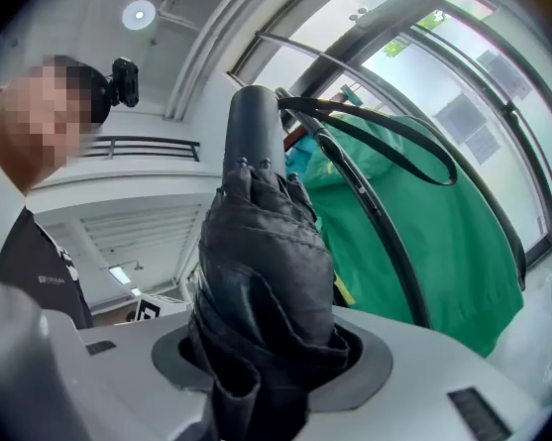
Find the distance between pixel (187, 234) and the camera.
Options: 141 centimetres | 606 centimetres | 1257 centimetres | 293 centimetres

293 centimetres

i need the depth for pixel (183, 128)
Options: 1996 centimetres | 992 centimetres | 245 centimetres | 493 centimetres

245 centimetres

Can you see whether pixel (135, 233) or pixel (383, 311) is farther from the camera?
Options: pixel (135, 233) | pixel (383, 311)

pixel (135, 233)

How much distance separates the camera from pixel (397, 200)?
Options: 15 centimetres | 25 centimetres | 41 centimetres | 9 centimetres

25 centimetres

distance pixel (152, 262) and pixel (183, 128)
Options: 109 centimetres | 305 centimetres | 182 centimetres | 512 centimetres

305 centimetres

